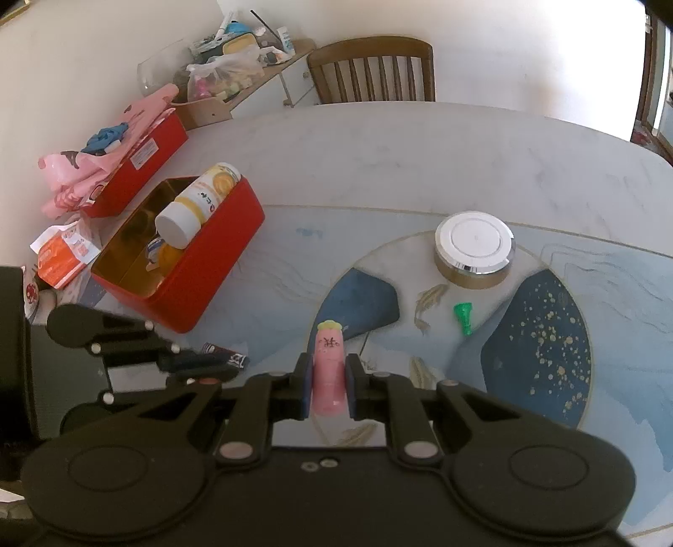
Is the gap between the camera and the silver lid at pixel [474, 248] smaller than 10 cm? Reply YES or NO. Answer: NO
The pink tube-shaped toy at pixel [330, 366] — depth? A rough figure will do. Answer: 13 cm
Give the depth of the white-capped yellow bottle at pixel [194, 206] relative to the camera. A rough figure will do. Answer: 28 cm
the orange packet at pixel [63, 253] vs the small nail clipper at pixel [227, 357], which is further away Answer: the orange packet
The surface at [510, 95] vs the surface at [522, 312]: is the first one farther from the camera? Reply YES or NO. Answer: YES
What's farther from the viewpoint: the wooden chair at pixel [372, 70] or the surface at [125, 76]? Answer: the wooden chair at pixel [372, 70]
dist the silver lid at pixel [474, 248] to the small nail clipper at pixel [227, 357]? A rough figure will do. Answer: 22 cm
